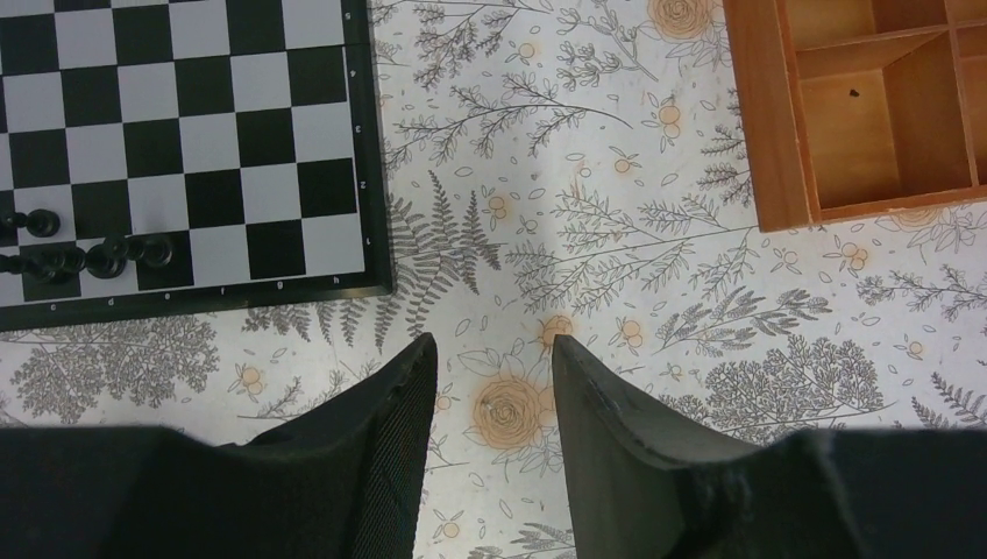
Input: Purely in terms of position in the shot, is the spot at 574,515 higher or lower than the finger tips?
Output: The spot at 574,515 is lower in the shot.
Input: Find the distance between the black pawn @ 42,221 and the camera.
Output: Roughly 27.4 centimeters.
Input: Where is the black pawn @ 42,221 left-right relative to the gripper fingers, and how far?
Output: From here, 25.0 centimeters to the left.
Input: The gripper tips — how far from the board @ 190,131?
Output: 24.1 centimeters in a straight line.
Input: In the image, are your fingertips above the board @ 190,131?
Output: No.
